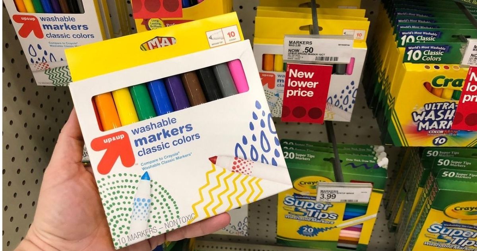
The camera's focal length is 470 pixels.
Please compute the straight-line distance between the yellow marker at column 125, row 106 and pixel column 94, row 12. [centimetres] About 10.1 centimetres.
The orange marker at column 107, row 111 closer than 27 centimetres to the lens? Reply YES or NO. NO.
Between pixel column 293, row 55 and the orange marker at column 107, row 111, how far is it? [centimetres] About 15.7 centimetres.
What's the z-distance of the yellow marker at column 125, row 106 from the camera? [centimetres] About 37.2 centimetres.
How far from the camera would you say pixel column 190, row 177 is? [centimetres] About 37.8 centimetres.
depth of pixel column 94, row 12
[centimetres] About 41.3 centimetres.
